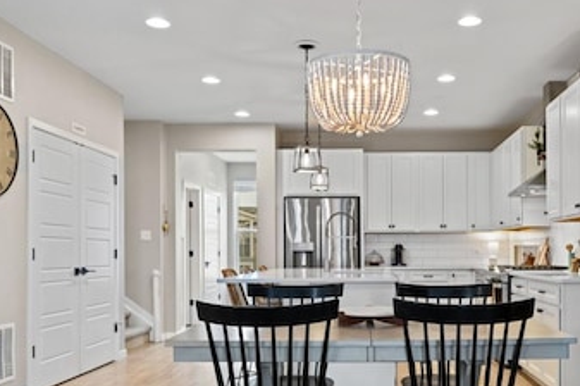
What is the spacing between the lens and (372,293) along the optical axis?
465 cm

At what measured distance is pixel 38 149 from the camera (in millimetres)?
5075

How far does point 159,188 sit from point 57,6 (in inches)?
139

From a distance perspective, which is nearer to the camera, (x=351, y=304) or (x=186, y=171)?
(x=351, y=304)

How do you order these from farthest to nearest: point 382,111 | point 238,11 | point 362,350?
point 238,11
point 382,111
point 362,350

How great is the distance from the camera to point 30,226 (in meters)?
4.92

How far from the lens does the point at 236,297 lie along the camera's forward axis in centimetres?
383

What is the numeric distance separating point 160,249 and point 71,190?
2.24 m

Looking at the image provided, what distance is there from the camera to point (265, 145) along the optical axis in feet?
25.8

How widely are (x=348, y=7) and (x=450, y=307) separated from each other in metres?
2.75

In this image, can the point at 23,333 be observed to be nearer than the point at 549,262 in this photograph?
Yes

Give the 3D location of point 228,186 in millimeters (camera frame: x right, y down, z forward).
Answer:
(-1049, -78, 10751)

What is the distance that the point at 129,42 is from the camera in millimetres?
5051

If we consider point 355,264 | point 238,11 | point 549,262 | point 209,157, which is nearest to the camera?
point 238,11

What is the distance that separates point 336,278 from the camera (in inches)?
185

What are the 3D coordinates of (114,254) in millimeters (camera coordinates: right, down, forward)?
(-1750, 640, 6267)

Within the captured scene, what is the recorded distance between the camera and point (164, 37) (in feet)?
16.1

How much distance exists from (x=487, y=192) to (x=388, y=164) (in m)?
1.38

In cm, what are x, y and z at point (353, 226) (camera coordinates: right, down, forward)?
(85, 45, 776)

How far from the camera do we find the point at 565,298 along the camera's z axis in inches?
154

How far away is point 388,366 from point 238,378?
176cm

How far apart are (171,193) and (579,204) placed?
523 centimetres

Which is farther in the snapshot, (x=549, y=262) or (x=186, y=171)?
(x=186, y=171)
